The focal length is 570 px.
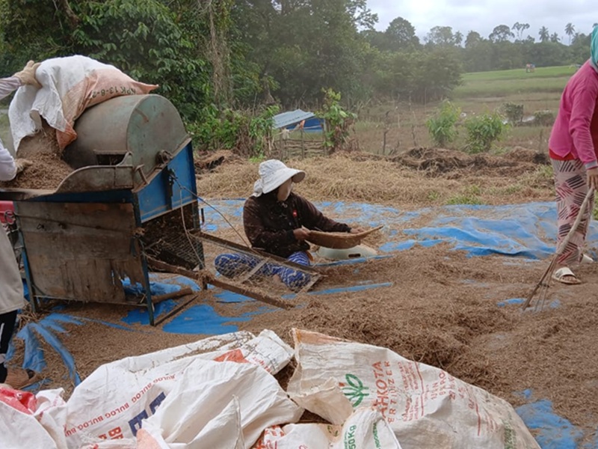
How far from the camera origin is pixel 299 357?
2172mm

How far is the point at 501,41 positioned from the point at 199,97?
26765 millimetres

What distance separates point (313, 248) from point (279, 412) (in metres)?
3.12

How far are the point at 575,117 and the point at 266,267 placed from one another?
7.62 ft

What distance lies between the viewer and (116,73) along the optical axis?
386 centimetres

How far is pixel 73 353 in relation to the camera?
3.39m

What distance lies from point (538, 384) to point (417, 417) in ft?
2.97

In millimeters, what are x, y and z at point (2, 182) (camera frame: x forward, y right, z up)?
(3339, -1722, 241)

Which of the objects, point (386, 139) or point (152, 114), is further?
point (386, 139)

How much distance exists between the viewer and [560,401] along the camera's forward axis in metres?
2.41

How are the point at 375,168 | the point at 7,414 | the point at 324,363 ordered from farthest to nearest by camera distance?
1. the point at 375,168
2. the point at 324,363
3. the point at 7,414

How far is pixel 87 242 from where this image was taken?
3.68 m

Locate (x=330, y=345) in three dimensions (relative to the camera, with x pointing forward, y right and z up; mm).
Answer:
(2229, 122, -473)

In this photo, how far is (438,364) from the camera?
268cm

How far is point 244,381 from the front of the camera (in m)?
1.97

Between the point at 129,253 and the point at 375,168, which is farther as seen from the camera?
the point at 375,168

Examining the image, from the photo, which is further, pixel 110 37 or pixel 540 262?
pixel 110 37

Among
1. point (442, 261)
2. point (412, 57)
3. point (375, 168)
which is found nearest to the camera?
point (442, 261)

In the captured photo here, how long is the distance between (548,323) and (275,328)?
57.8 inches

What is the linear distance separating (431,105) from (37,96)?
22.2 meters

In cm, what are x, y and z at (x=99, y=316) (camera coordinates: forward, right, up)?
(391, -136, -62)

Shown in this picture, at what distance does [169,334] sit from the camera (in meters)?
3.51

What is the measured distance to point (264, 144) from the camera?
1129 cm
